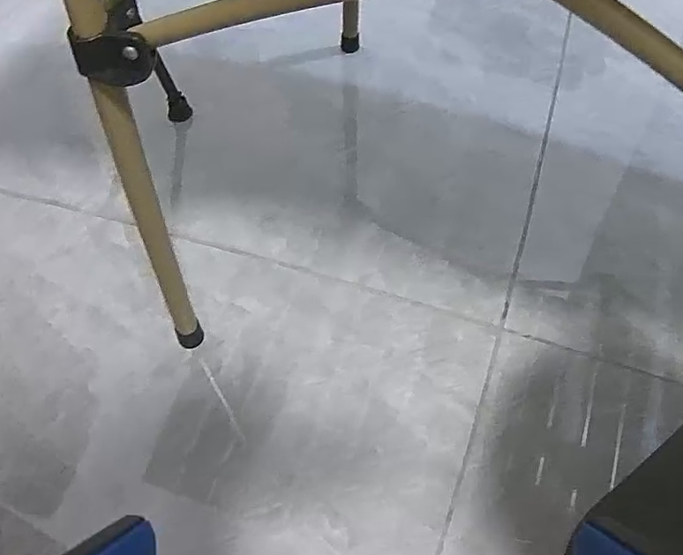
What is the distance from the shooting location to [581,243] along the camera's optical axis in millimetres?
615

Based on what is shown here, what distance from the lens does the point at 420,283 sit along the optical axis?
590 mm

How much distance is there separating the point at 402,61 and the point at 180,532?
1.899 feet

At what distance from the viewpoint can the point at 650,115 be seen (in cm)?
72.5

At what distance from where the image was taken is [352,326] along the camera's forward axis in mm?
566

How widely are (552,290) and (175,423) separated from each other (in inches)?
13.94

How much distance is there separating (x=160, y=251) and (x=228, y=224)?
0.612 feet

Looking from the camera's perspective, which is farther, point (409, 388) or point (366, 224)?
point (366, 224)

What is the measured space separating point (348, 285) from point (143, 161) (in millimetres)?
257

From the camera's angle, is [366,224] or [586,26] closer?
[366,224]

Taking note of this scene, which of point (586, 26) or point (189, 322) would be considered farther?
point (586, 26)

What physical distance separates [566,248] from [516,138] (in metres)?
0.15

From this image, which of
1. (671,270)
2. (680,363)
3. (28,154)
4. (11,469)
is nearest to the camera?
(11,469)

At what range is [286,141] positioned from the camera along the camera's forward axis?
69.2cm

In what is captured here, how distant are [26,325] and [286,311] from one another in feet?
0.82

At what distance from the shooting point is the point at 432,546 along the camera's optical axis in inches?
18.13

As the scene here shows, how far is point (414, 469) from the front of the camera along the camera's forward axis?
495mm

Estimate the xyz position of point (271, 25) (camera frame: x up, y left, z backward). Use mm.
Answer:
(331, 92, -814)

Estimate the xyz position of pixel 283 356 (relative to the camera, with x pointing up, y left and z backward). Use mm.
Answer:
(-66, 49, -552)

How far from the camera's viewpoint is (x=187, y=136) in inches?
27.61

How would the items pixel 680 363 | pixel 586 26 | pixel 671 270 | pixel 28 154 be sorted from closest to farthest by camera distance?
pixel 680 363 < pixel 671 270 < pixel 28 154 < pixel 586 26

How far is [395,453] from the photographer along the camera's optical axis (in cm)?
50.3

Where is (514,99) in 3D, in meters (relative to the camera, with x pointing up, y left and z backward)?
(0.211, -0.197, -0.731)
